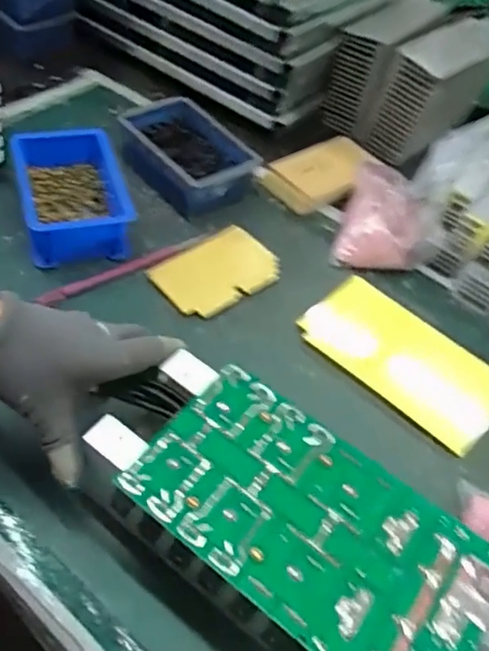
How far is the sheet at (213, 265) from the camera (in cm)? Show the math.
Edge pixels: (168, 300), (266, 248)
Physical span ≈ 11.0 cm
Span in pixels = √((266 - 168)² + (300 - 248)²) = 111 px
Focal length ≈ 590 px
Distance from the camera = focal length × physical span / span in pixels = 590 × 11.0 / 111 = 58.5 cm
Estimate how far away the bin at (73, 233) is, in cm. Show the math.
Edge pixels: (73, 129), (73, 263)
Physical span ≈ 13.4 cm
Span in pixels = 263 - 129 = 134 px
Distance from the camera = focal length × physical span / span in pixels = 590 × 13.4 / 134 = 59.0 cm
